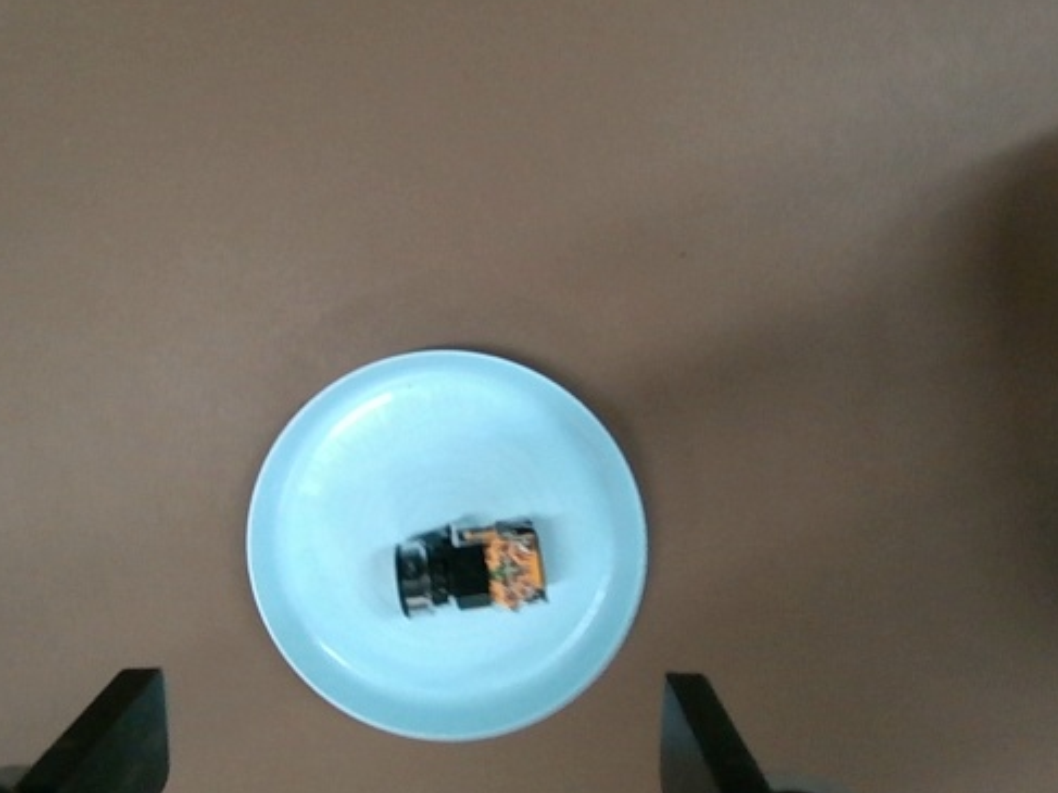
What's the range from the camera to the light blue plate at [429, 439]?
39.7 cm

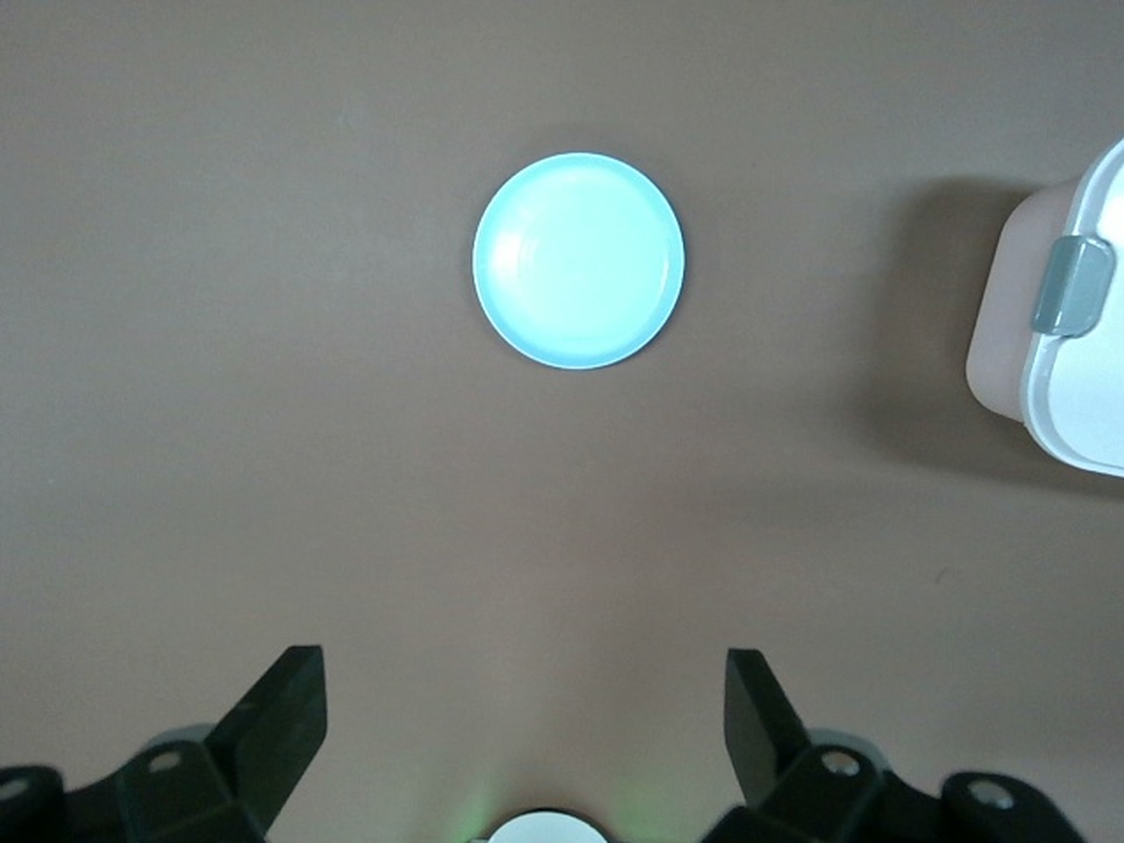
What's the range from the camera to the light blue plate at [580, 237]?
60.3 cm

